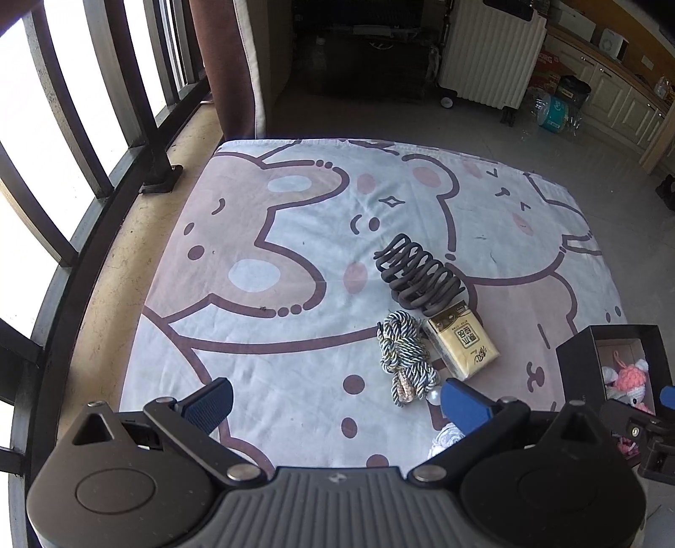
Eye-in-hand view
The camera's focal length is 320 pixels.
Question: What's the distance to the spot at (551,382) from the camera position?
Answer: Approximately 31.3 cm.

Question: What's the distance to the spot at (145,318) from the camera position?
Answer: Approximately 35.0 cm.

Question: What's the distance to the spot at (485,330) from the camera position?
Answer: Approximately 34.3 cm.

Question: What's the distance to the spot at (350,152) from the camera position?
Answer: Approximately 48.2 cm.

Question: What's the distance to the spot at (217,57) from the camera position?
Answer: Approximately 39.0 cm.

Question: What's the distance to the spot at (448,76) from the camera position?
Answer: Approximately 87.9 cm.

